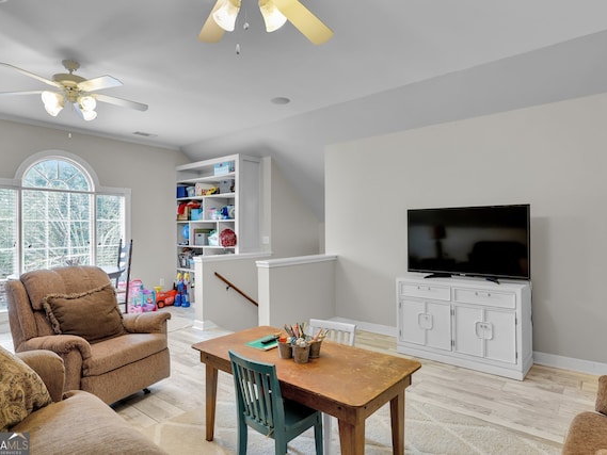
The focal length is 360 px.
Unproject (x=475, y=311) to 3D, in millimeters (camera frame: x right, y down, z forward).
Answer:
(1578, 773, 3350)

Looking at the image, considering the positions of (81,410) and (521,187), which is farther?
(521,187)

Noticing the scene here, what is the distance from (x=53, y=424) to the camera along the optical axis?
1.56 m

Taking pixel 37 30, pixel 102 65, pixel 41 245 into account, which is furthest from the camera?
pixel 41 245

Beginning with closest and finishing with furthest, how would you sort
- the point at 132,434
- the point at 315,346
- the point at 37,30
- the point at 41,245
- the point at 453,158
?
the point at 132,434
the point at 315,346
the point at 37,30
the point at 453,158
the point at 41,245

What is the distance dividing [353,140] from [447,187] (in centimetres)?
140

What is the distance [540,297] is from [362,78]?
272 cm

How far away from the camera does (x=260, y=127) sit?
5.39 meters

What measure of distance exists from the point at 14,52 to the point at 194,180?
359 cm

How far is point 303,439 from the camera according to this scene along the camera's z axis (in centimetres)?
229

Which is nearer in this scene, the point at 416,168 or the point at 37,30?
the point at 37,30

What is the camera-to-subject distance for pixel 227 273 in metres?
5.10

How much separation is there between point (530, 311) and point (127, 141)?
6142 millimetres

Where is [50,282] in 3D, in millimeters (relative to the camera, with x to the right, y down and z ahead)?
(-1912, 419, 2755)

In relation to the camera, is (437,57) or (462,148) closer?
(437,57)

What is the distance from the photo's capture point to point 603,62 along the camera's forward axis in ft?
9.47

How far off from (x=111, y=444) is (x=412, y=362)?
144cm

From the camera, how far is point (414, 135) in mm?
4220

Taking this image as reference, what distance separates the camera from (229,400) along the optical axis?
2.79m

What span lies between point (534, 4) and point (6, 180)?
6024 millimetres

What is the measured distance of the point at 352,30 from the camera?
9.04 feet

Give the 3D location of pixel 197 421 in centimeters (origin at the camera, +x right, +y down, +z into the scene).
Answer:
(-73, 133, 250)

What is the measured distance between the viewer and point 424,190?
417cm
